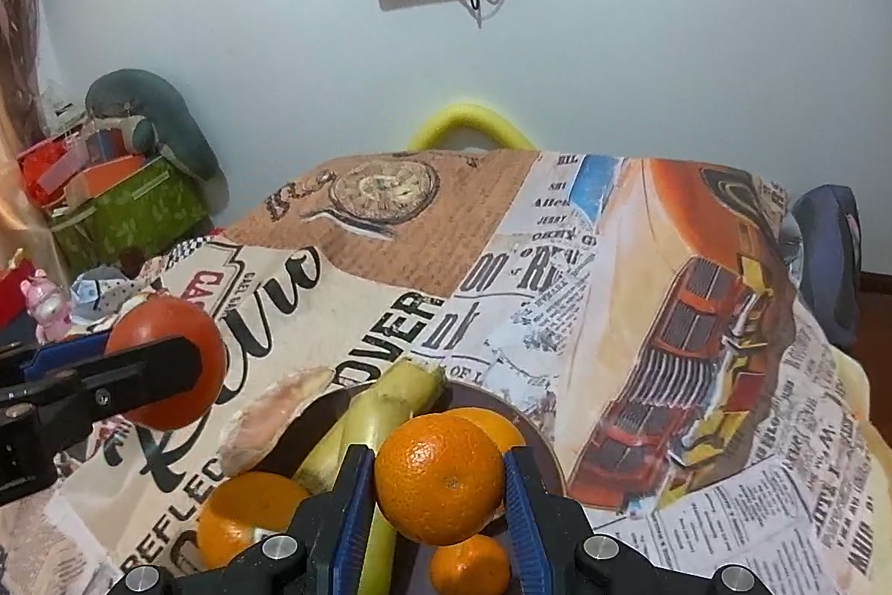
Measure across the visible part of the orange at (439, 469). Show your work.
True size ≈ 3.3 cm
Edge pixels: (439, 415), (439, 545)
Size in pixels = 545 - 415 = 130 px
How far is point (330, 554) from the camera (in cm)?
7.7
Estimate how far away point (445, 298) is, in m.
0.405
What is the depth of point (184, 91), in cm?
125.6
